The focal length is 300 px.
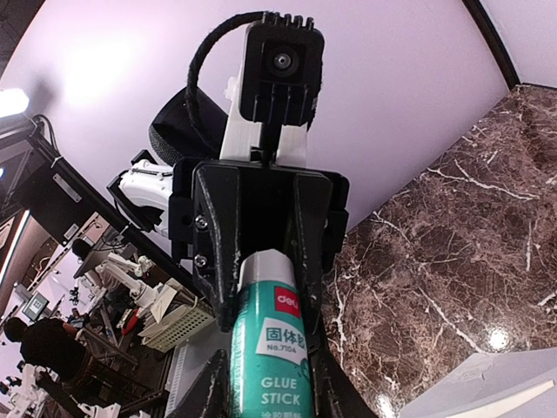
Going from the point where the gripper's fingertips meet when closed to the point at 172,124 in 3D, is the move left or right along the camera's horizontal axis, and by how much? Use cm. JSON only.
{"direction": "left", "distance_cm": 7.5}

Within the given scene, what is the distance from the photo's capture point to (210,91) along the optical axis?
0.581 m

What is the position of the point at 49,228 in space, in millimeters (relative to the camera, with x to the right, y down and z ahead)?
(-633, 55, 691)

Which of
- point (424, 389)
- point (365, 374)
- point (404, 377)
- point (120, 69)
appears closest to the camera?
point (424, 389)

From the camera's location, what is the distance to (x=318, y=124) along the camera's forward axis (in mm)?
611

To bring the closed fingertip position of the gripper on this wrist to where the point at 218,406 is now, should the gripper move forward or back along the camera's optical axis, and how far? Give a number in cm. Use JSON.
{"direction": "back", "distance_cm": 2.5}

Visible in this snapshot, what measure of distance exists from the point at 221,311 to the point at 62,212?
868 mm

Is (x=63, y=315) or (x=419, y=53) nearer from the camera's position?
(x=419, y=53)

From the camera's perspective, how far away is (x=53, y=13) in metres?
0.467

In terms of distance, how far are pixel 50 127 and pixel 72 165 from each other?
11.7 centimetres

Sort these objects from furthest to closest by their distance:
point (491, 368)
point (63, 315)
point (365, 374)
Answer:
point (63, 315) → point (365, 374) → point (491, 368)

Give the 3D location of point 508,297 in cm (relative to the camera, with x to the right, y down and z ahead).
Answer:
(30.7, 11.3, 28.8)

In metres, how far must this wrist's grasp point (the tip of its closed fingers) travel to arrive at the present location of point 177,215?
0.101

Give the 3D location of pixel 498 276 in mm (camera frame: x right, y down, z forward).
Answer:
(312, 92, 320)

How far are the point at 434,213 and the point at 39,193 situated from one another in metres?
0.996

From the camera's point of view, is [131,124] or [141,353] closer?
[131,124]

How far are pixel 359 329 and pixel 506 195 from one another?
335 mm

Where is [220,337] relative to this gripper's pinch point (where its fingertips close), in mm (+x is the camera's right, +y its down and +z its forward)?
(-130, 280, 628)

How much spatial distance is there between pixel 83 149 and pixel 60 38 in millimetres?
283

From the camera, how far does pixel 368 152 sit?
0.632 m

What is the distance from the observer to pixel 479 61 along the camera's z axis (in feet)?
1.811

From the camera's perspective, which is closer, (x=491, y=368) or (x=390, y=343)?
(x=491, y=368)

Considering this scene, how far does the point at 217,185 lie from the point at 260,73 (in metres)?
0.056

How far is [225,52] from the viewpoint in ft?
1.797

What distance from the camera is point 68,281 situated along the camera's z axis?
3.137 metres

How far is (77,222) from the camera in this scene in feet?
2.452

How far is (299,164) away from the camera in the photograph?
0.176m
